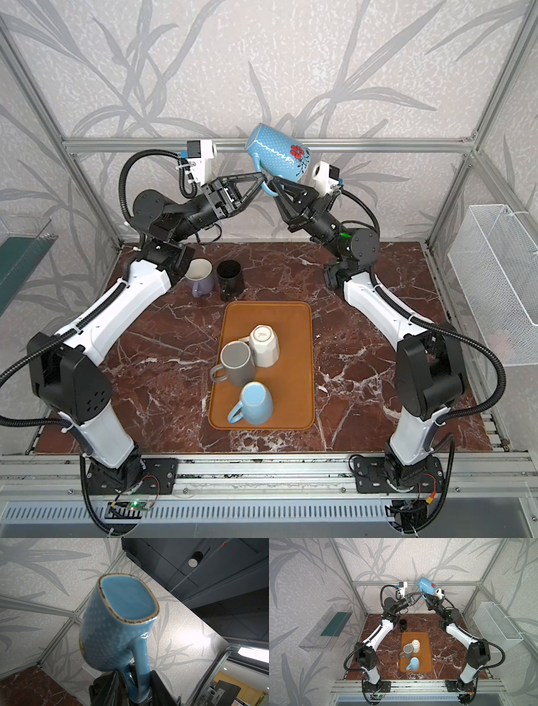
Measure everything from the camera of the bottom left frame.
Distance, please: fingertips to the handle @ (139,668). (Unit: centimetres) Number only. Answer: 2.2
